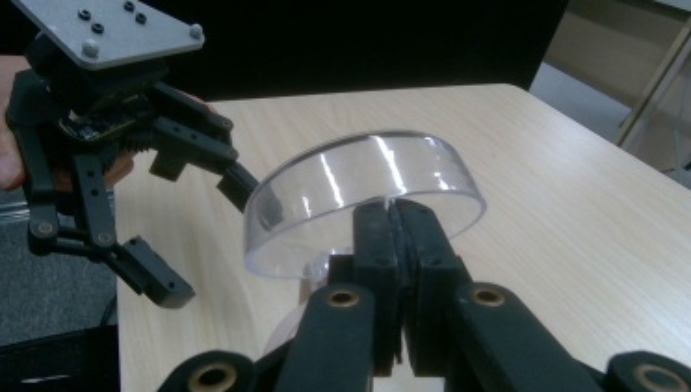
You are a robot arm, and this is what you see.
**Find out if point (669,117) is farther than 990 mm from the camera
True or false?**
True

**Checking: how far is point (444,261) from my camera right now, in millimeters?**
76 mm

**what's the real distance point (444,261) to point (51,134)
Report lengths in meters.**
0.198 m

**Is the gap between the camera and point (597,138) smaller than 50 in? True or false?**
True

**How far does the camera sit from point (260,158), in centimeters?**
40.4 cm

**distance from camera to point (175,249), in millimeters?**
298 mm

